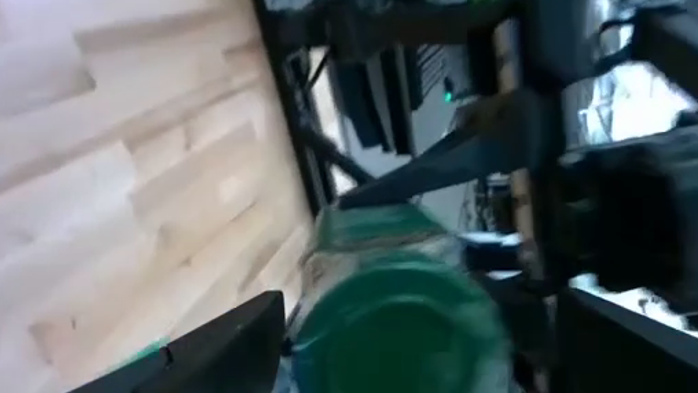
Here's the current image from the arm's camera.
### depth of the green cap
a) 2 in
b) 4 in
b) 4 in

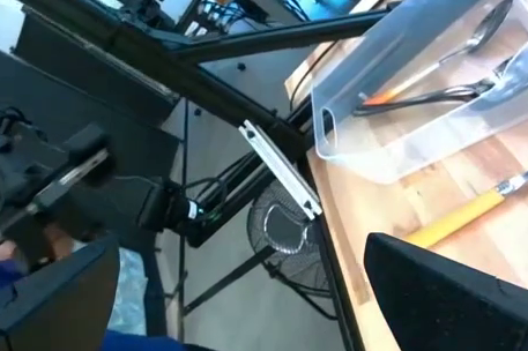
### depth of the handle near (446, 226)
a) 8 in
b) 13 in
b) 13 in

